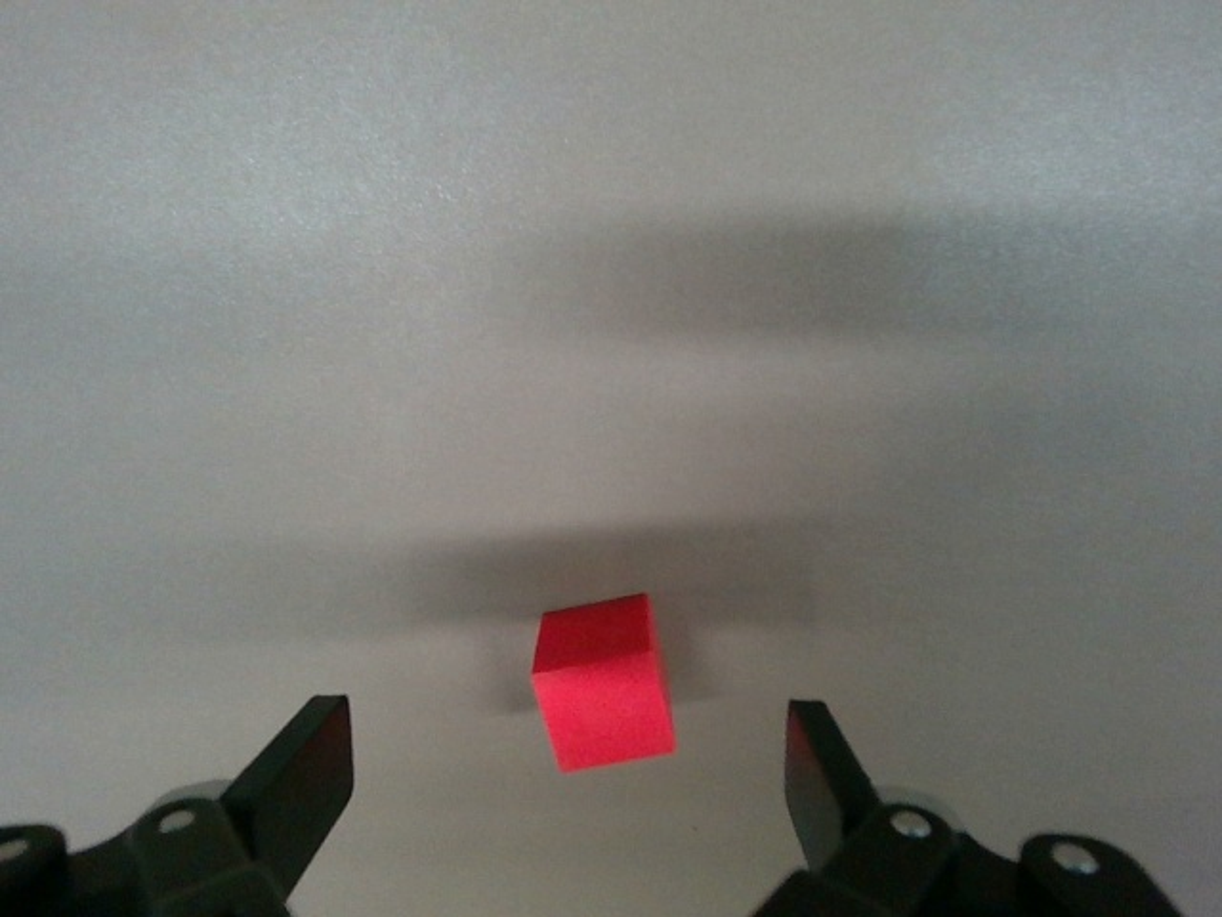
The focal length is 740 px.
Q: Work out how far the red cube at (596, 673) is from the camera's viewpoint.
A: Roughly 7.6 inches.
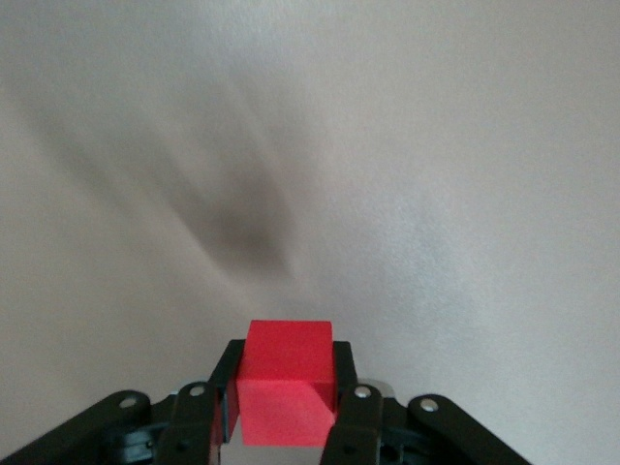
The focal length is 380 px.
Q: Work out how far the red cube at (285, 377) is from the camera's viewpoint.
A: Roughly 5.0 inches.
